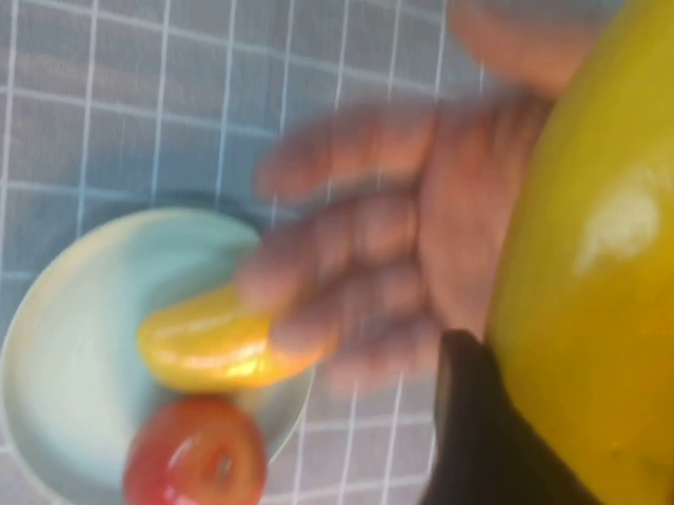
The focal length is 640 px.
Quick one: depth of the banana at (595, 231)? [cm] 9.5
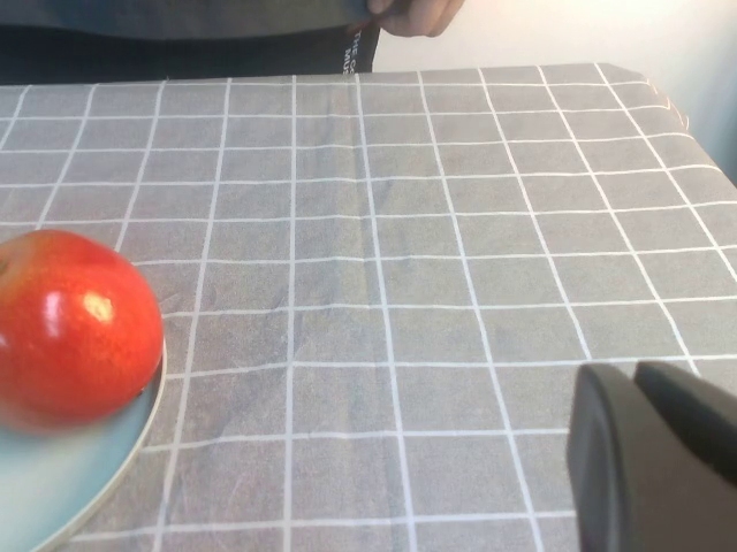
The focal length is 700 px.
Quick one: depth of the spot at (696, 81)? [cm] 92.5
